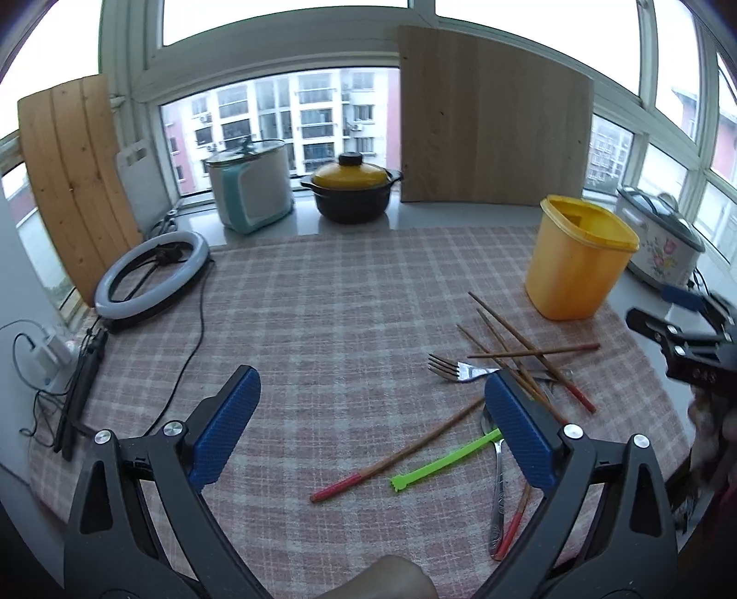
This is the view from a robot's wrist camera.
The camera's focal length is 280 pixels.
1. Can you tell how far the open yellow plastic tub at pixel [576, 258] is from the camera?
0.260 metres
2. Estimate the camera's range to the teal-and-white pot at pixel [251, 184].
0.450 metres
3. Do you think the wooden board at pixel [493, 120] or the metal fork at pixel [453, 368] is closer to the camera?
the metal fork
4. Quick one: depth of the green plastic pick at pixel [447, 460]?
0.206 metres
